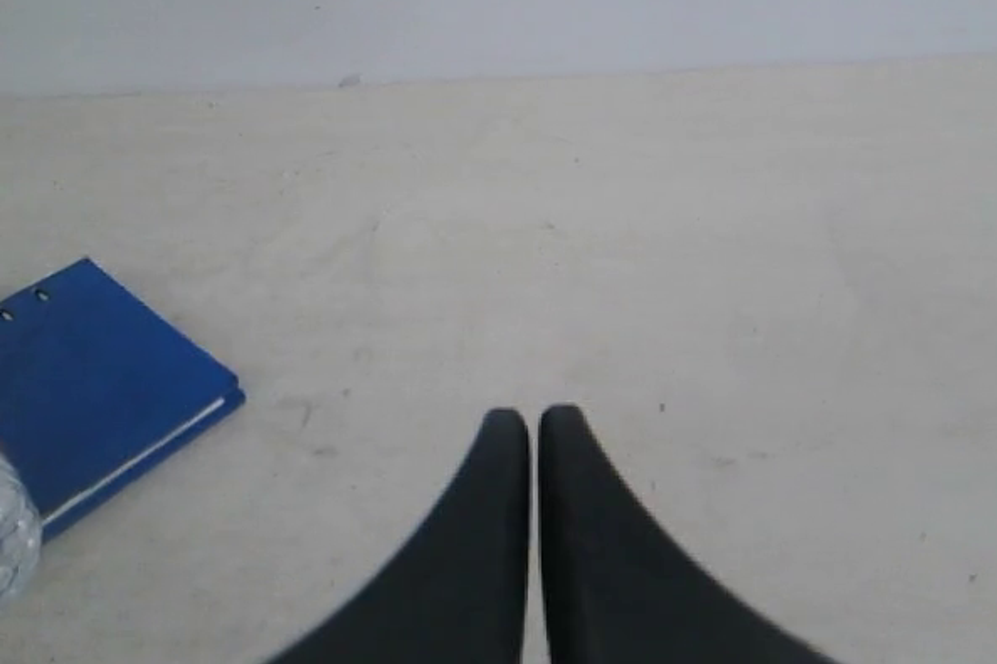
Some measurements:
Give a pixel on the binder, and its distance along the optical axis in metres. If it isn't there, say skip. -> (93, 368), 0.402m
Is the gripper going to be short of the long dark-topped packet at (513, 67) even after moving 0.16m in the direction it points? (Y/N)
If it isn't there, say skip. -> skip
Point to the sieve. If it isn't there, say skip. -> skip
